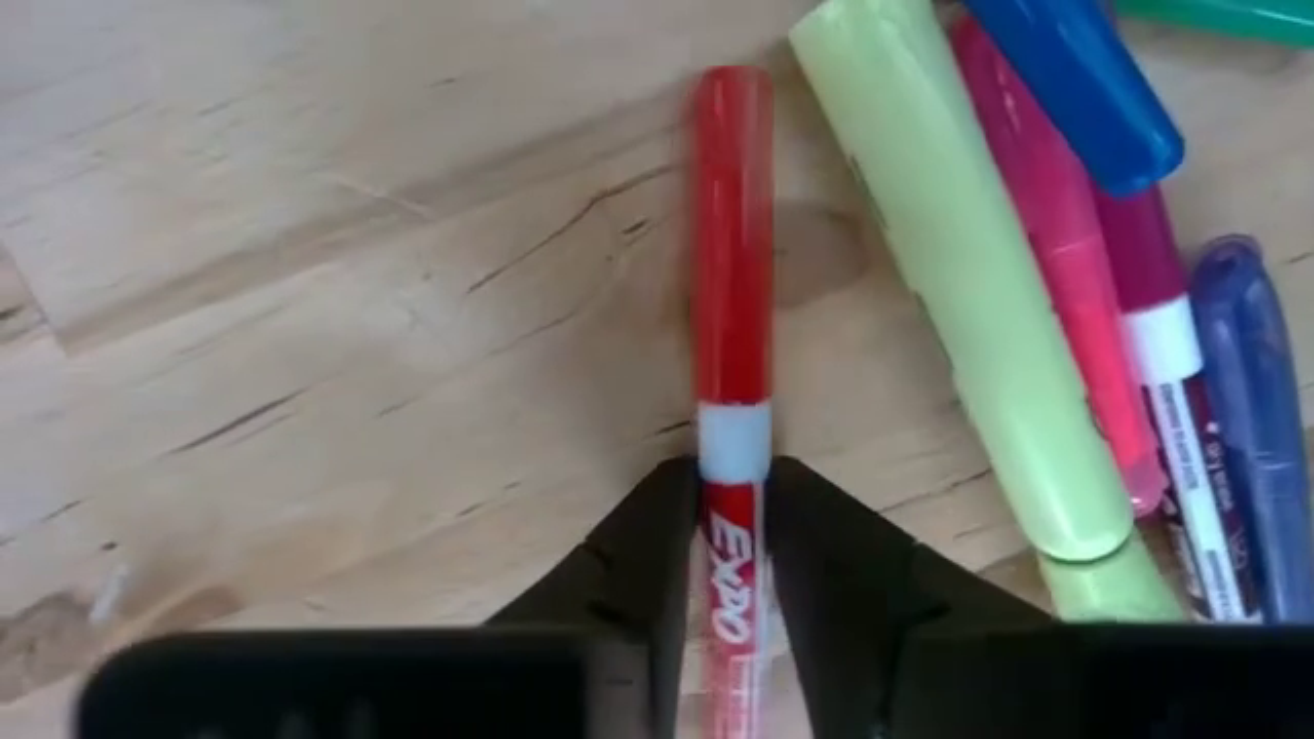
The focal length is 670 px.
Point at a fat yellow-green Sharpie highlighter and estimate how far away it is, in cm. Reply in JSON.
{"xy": [873, 52], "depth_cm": 7.0}
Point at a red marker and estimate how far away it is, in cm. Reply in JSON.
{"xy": [731, 95], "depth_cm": 7.4}
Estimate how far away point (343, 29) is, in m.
0.07
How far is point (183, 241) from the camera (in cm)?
7.8
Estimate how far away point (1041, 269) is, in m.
0.08
